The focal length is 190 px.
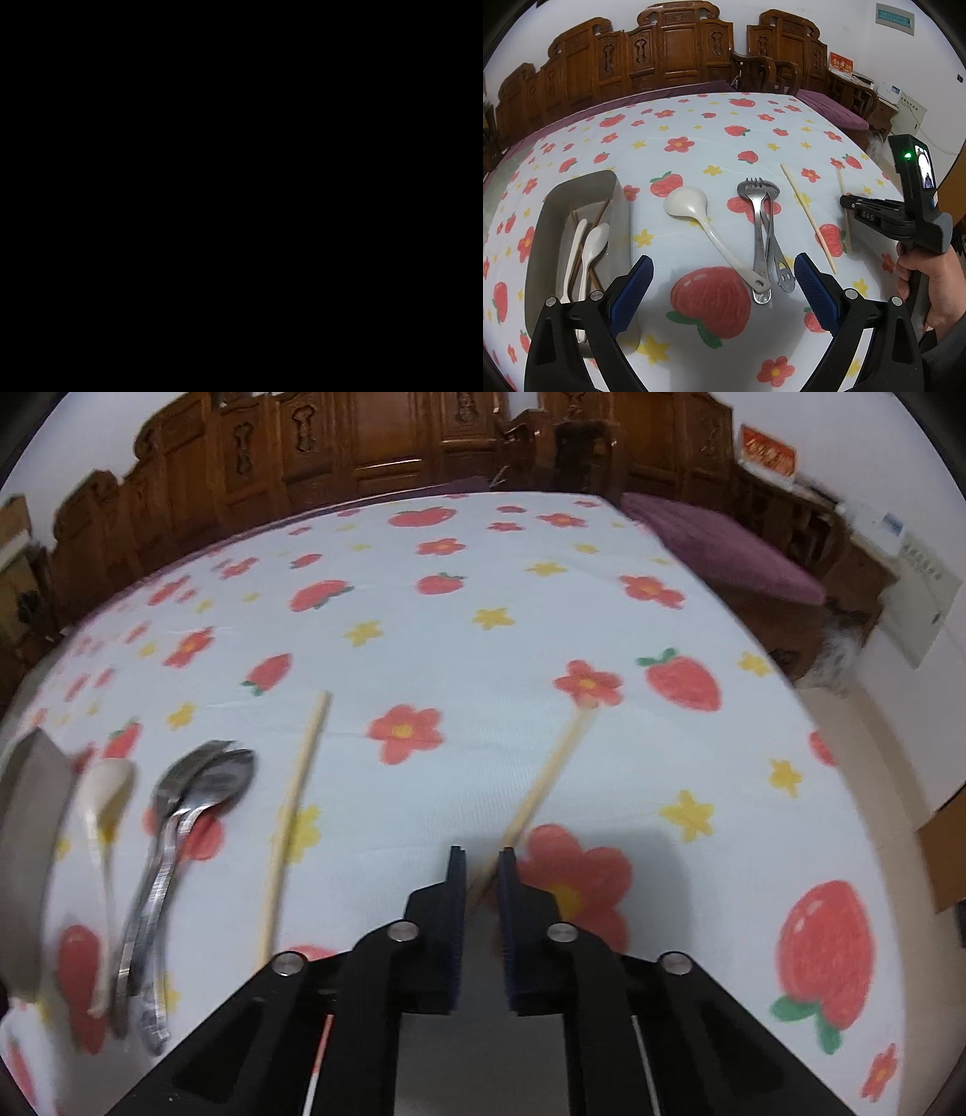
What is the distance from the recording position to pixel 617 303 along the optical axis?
0.065 m

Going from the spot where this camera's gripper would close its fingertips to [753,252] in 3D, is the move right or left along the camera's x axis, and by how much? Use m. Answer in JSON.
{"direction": "right", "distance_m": 0.032}

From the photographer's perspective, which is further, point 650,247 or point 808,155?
point 808,155

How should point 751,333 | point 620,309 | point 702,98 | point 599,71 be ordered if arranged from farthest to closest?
point 599,71
point 702,98
point 751,333
point 620,309

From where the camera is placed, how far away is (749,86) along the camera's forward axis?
0.786 m

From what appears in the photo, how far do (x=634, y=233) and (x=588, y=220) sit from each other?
3.24 inches

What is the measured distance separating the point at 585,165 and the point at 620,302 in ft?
1.114

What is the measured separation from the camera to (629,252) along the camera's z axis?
18.2 cm

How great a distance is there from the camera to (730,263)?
18.9 centimetres

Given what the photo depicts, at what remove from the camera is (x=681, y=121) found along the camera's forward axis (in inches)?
15.33

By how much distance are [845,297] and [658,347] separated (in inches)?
6.32

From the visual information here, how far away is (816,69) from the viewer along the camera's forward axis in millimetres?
1038

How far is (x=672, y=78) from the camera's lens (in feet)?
3.043

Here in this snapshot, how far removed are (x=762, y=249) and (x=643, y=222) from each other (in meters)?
0.146

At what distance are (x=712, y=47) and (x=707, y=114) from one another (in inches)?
35.16

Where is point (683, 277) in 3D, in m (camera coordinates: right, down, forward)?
(-0.041, 0.074, 0.176)

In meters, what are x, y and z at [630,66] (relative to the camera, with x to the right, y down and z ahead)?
(-0.582, -0.861, 0.800)

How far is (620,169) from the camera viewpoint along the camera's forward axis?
27.9cm

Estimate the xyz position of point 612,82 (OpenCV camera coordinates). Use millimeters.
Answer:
(-709, -778, 818)

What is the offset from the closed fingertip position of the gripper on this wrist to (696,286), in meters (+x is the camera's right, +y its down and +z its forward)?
(-0.027, 0.046, 0.041)

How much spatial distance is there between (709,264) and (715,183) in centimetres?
12.0

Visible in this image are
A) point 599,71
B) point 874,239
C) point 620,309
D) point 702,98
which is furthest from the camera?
point 599,71

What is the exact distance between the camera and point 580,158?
302mm

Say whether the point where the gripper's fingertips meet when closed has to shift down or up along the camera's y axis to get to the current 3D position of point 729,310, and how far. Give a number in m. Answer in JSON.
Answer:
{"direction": "down", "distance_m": 0.066}

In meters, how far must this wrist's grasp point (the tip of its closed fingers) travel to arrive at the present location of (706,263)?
0.066

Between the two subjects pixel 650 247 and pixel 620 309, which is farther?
pixel 650 247

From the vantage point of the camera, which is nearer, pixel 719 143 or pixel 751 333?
pixel 751 333
